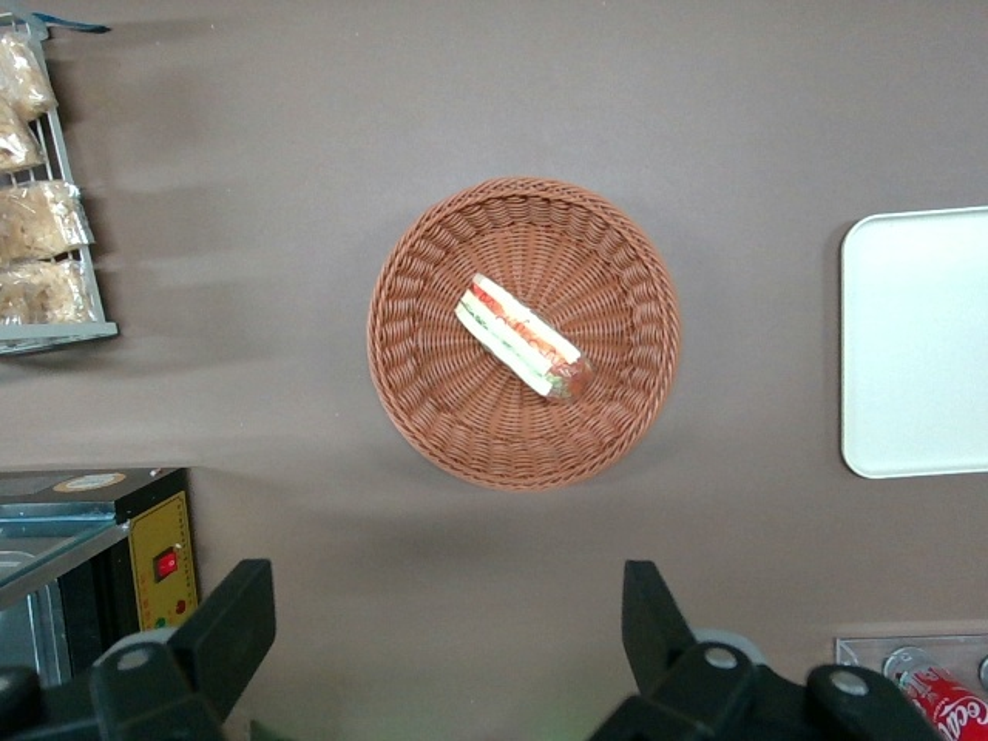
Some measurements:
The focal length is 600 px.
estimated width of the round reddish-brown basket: 0.291 m
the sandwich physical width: 0.050 m
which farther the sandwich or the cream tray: The cream tray
